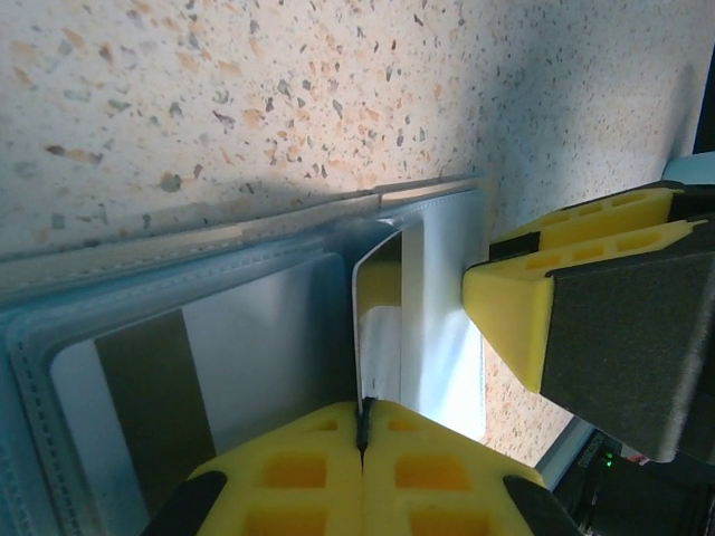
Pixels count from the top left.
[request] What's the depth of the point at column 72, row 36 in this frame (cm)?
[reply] Approximately 6.1 cm
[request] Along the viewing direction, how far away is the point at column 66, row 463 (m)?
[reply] Approximately 0.065 m
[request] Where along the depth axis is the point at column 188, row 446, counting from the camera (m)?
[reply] Approximately 0.079 m
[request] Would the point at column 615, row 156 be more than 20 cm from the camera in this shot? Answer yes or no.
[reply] Yes
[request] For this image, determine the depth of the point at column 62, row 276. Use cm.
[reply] Approximately 6.6 cm
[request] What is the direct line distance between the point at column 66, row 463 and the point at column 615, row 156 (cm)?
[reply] Approximately 29.3 cm
